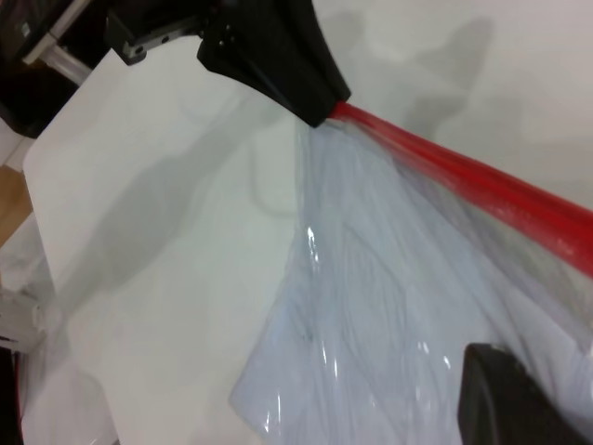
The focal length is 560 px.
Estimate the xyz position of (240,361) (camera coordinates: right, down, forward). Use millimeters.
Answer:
(-42, 104, 420)

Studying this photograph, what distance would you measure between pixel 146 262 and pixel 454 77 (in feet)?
1.042

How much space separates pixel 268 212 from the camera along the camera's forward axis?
46.4cm

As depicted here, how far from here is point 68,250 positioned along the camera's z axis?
628mm

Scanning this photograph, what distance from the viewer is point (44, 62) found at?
4.101ft

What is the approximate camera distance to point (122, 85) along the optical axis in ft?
2.304

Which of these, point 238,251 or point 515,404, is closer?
point 515,404

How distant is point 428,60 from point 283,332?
8.96 inches

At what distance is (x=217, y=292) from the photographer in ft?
1.516

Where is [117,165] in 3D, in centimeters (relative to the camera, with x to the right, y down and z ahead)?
(-20.0, -6.4, 63.5)

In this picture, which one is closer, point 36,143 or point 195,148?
point 195,148

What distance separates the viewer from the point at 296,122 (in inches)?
18.94

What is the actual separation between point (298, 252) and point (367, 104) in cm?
12.8

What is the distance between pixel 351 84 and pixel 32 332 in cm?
82.4

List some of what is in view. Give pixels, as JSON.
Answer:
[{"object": "red zipper", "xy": [482, 189]}]

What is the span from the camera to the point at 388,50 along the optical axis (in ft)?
1.490

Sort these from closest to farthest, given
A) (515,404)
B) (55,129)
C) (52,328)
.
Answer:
(515,404) → (55,129) → (52,328)

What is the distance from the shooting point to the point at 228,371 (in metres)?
0.424
